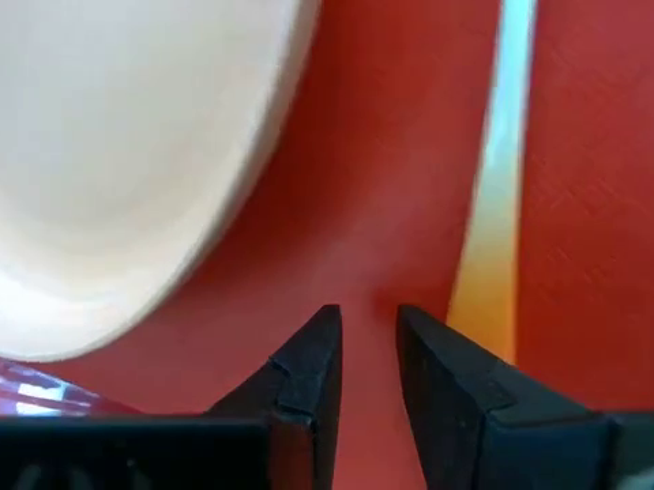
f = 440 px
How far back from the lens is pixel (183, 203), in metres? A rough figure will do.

~0.13 metres

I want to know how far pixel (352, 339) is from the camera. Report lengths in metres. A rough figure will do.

~0.12 metres

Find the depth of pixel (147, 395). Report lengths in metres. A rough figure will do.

~0.17 metres

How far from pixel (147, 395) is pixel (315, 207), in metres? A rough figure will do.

~0.11 metres

